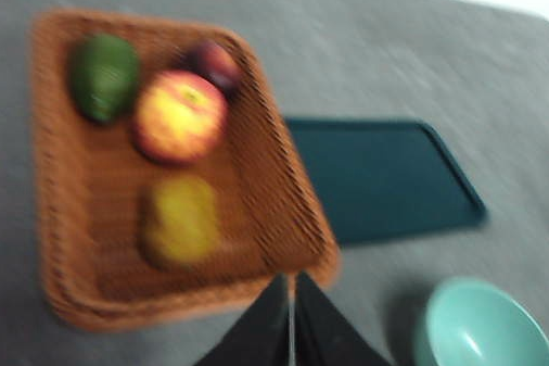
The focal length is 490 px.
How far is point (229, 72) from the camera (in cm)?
44.6
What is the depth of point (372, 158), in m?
0.56
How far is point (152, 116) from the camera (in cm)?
38.0
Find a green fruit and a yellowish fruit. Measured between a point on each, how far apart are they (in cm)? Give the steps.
Green fruit: at (102, 75), depth ~ 39.2 cm
Yellowish fruit: at (180, 222), depth ~ 33.8 cm
Difference across the image ~ 13.3 cm
Depth difference = 39.2 - 33.8 = 5.4 cm
Total distance = sqrt(difference across the image**2 + depth difference**2) = sqrt(13.3**2 + 5.4**2) = 14.4 cm
